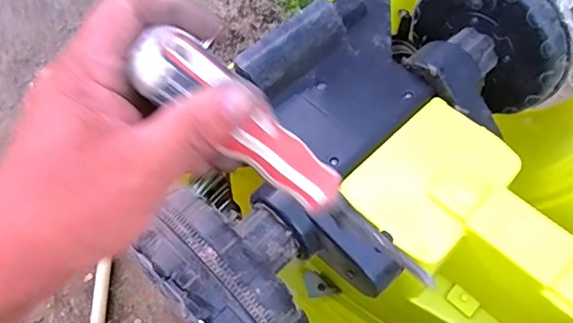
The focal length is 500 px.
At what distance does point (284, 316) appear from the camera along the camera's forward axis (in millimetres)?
338

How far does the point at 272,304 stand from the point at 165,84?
7.18 inches

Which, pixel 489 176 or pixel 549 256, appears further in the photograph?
pixel 489 176

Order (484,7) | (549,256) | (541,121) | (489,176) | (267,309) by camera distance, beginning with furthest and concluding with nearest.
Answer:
(541,121) → (484,7) → (489,176) → (549,256) → (267,309)

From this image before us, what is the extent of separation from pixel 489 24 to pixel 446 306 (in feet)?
0.920

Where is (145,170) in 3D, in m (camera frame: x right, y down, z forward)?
(-0.056, 0.004, 0.196)

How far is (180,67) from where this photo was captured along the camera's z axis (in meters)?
0.209

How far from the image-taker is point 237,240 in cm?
33.8

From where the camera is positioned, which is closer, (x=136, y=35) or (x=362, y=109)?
(x=136, y=35)

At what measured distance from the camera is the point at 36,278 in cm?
21.0

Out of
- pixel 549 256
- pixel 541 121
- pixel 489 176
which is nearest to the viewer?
pixel 549 256

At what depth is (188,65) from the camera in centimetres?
21.0

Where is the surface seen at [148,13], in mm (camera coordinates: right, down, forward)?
(-58, -62, 209)

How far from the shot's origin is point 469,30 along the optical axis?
516 mm

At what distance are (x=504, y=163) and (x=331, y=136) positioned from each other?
0.152 m

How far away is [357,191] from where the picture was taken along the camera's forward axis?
18.85 inches

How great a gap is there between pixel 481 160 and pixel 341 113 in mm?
132

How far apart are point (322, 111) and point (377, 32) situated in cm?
11.6

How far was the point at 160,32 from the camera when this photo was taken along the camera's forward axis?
0.696 ft

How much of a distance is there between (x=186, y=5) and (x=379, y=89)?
11.63 inches

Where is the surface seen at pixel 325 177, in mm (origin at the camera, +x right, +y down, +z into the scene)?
(19, 8, 237)

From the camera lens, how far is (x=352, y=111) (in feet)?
1.531

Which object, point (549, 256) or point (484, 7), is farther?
point (484, 7)
